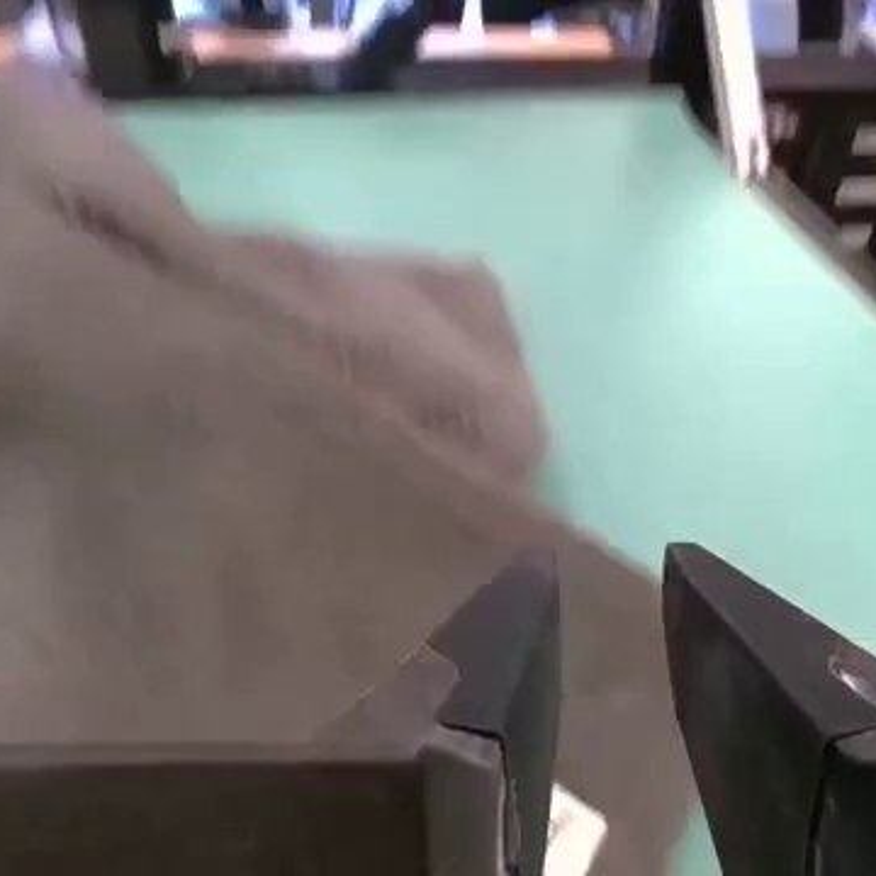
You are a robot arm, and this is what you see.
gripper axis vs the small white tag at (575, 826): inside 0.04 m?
No
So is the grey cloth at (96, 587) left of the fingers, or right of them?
Left
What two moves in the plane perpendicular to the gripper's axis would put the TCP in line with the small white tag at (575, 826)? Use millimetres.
Left by 1 mm, then down by 90 mm
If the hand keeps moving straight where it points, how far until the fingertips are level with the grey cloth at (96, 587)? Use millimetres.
72 mm
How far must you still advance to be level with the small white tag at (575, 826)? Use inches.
1.8 in
